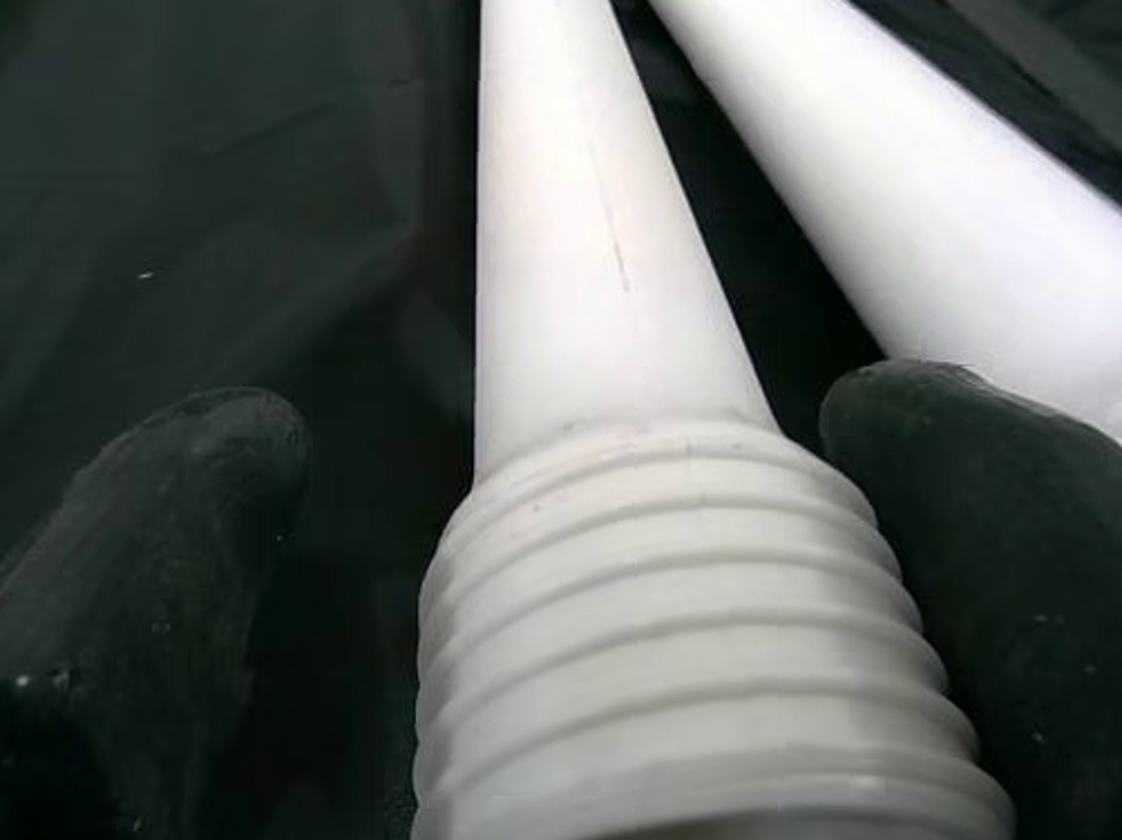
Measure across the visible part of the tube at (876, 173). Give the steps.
Real size ≈ 3.9 cm
Edge pixels: (819, 248), (949, 78)
Size in the image = √((949 − 819)² + (248 − 78)²) = 214 px
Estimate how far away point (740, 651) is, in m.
0.061
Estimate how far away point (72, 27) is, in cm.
29.9
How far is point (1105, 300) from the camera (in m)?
0.114
